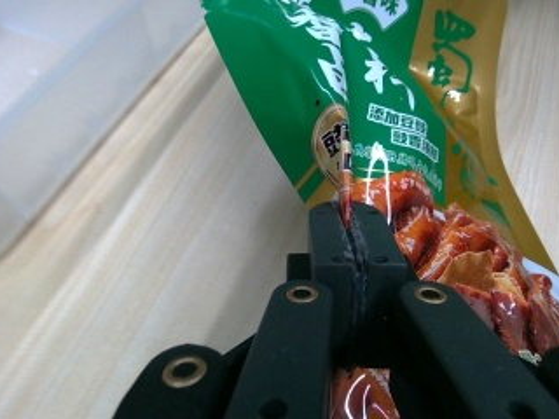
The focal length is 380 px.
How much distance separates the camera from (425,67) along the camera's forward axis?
174 mm

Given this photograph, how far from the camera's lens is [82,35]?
0.240 meters

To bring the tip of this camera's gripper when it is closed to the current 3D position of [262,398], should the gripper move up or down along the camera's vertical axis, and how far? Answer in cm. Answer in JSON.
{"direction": "down", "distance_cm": 1.7}

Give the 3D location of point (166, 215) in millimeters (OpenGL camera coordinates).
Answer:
(-50, -3, -175)

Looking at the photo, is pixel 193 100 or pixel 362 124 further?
pixel 193 100

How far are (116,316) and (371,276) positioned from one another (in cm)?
11.5

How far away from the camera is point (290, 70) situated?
116 millimetres

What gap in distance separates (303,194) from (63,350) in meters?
0.106

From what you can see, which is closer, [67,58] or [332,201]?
[332,201]

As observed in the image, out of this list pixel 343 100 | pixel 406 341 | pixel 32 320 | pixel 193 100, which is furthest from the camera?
pixel 193 100

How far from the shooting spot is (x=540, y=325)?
105mm

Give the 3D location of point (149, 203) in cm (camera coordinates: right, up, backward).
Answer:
(-5.9, 0.3, -17.9)

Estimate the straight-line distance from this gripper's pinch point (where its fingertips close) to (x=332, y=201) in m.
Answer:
0.011

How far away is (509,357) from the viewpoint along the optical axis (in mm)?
53

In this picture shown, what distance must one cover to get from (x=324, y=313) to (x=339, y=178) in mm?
56

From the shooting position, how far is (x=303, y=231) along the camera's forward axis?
0.559 ft

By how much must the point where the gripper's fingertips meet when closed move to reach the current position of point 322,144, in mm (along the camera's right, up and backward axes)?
(-5, 28, -6)

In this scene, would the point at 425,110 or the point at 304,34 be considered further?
the point at 425,110

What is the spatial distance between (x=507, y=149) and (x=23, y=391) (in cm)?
23.7

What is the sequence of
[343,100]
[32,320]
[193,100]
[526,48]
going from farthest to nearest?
[526,48], [193,100], [32,320], [343,100]

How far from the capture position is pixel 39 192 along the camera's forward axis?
0.170 metres

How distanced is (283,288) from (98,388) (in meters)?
0.106

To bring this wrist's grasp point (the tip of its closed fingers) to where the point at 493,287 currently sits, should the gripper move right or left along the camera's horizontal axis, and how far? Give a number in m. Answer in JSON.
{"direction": "right", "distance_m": 0.048}

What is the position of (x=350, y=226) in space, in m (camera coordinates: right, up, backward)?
(0.018, -0.004, -0.096)

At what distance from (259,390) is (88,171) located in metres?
0.169

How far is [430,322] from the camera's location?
62 mm

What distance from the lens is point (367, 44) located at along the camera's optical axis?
5.96 inches
